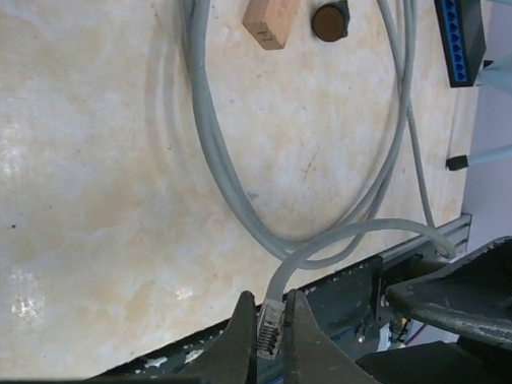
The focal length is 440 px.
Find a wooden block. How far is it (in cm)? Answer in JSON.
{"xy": [277, 24], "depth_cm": 24.9}
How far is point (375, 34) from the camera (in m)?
0.375
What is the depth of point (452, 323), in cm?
13.4
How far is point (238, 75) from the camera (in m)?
0.252
